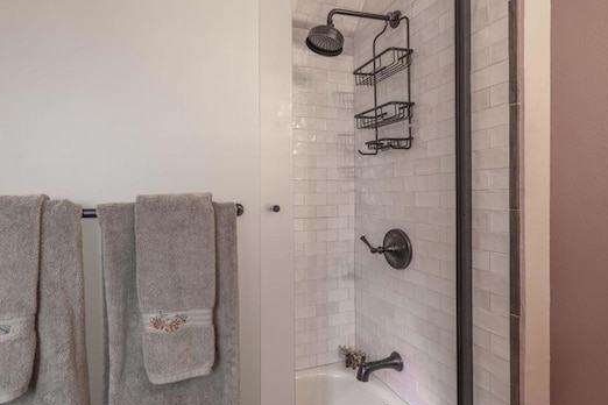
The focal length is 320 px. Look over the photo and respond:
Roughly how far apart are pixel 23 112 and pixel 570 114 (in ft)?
7.87

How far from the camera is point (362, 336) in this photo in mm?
1903

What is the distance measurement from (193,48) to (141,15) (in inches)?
5.7

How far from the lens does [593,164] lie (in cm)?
174

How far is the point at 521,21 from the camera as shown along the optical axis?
100cm

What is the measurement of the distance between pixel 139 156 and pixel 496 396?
4.36 feet

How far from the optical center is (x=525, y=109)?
101cm

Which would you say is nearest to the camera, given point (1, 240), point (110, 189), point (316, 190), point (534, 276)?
point (1, 240)

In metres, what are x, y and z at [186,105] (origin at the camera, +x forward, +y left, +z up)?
(0.82, 0.31, 0.26)

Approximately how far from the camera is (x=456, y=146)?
4.04 feet

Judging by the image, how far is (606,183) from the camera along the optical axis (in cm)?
169

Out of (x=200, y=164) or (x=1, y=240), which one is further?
(x=200, y=164)

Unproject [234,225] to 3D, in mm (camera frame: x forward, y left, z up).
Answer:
(785, 178, -57)

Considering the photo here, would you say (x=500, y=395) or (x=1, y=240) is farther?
(x=500, y=395)

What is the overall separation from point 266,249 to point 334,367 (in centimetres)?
131

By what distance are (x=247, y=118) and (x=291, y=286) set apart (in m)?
0.50

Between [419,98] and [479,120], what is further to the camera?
[419,98]

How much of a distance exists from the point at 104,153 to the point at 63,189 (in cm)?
13

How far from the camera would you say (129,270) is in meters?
0.69

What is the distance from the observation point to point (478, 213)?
1.15 meters

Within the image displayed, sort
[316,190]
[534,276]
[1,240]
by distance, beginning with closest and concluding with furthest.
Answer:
[1,240]
[534,276]
[316,190]

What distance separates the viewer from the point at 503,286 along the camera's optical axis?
1070 millimetres

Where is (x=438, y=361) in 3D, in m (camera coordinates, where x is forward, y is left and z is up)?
(1.38, -0.56, -0.67)
